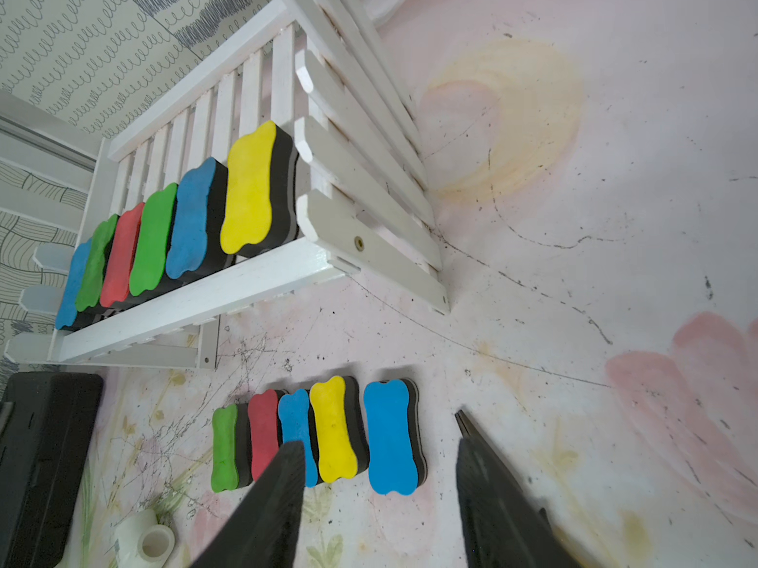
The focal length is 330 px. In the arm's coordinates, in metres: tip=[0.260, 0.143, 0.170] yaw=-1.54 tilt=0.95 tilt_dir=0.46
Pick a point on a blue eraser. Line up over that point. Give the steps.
Blue eraser: at (396, 463)
Spot straight below the gripper: (493, 429)
Offset right in the image ≈ -0.066 m
Offset up in the image ≈ -0.023 m
Image right, in the arm's axes = (cos(yaw), sin(yaw)) = (cos(-1.54), sin(-1.54)) = (0.031, -1.000)
Image up, in the arm's axes = (-sin(yaw), cos(yaw)) = (1.000, 0.031)
Move = offset right × image right + offset up × image up = -0.066 × (0.031, -1.000) + (-0.023) × (1.000, 0.031) = (-0.025, 0.065) m
Target = tip + move = (0.260, 0.143) + (-0.025, 0.065) = (0.235, 0.208) m
Distance to move = √((-0.025)² + 0.065²) = 0.070 m
Lined up before moving (within 0.02 m)? 0.070 ≥ 0.02, so no
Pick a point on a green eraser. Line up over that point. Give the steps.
Green eraser: at (231, 475)
Spot straight below the gripper: (493, 429)
Offset right in the image ≈ -0.237 m
Offset up in the image ≈ -0.046 m
Image right, in the arm's axes = (cos(yaw), sin(yaw)) = (cos(-1.54), sin(-1.54)) = (0.031, -1.000)
Image up, in the arm's axes = (-sin(yaw), cos(yaw)) = (1.000, 0.031)
Move = offset right × image right + offset up × image up = -0.237 × (0.031, -1.000) + (-0.046) × (1.000, 0.031) = (-0.053, 0.236) m
Target = tip + move = (0.260, 0.143) + (-0.053, 0.236) = (0.207, 0.379) m
Distance to move = √((-0.053)² + 0.236²) = 0.242 m
Lined up before moving (within 0.02 m)? 0.242 ≥ 0.02, so no
